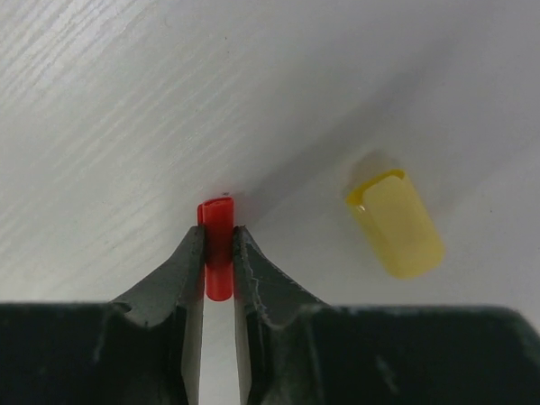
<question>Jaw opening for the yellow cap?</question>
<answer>roughly 0.9 in</answer>
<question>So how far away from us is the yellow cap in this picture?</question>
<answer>roughly 5.2 in</answer>
